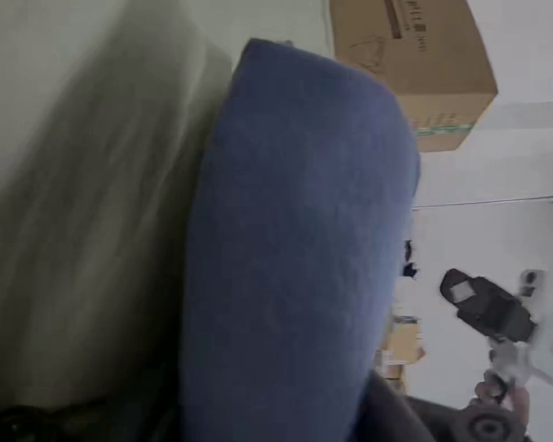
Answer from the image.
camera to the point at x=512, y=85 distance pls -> Roughly 161.9 cm.
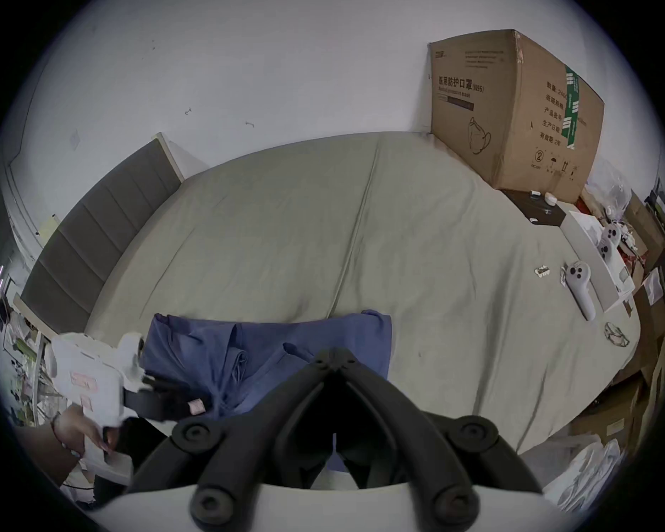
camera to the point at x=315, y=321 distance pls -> Roughly 25.8 cm.
